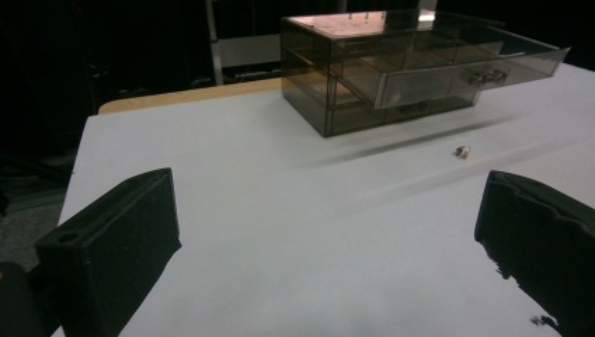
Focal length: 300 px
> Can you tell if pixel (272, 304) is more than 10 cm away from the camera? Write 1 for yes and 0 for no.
1
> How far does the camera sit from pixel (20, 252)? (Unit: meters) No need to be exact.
0.91 m.
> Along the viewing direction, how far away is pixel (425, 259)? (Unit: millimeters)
208 mm.
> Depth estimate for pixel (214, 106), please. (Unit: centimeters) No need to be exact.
40 cm.
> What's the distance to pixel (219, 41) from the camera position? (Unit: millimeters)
1649 mm.
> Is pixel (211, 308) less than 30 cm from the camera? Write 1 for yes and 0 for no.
1
